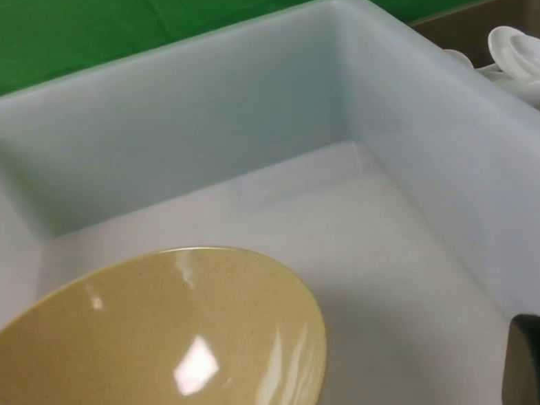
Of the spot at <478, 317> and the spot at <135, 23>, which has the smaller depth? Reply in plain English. Between the spot at <478, 317> and the spot at <135, 23>, the one more in the foreground is the spot at <478, 317>.
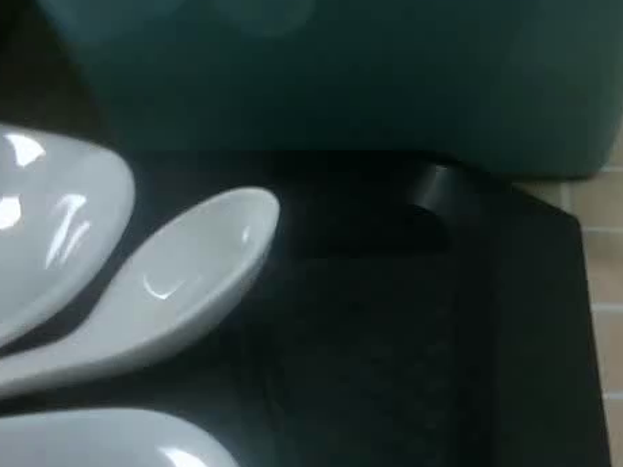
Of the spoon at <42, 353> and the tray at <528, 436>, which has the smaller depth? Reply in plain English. Between the spoon at <42, 353> and the tray at <528, 436>, the one more in the foreground is the tray.
